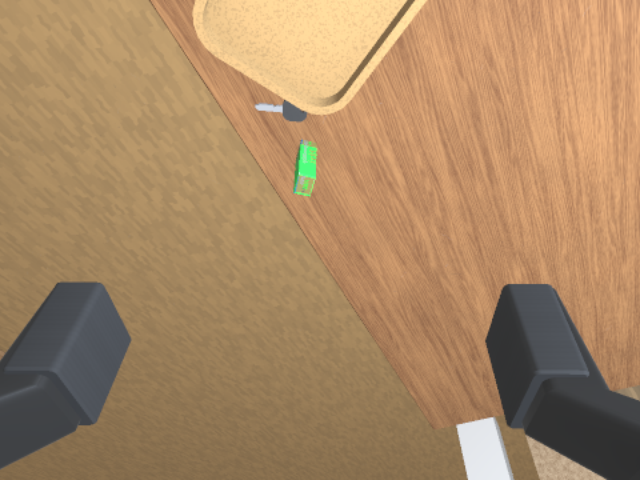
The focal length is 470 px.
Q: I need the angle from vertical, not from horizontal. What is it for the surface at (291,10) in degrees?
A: 90
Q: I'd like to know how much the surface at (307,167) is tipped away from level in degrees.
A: 90
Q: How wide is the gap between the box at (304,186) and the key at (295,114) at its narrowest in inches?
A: 0.9
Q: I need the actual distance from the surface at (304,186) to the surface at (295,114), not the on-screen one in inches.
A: 3.0
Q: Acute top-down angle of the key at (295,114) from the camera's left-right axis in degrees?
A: 5
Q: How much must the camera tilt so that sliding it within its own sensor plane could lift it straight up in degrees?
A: 48
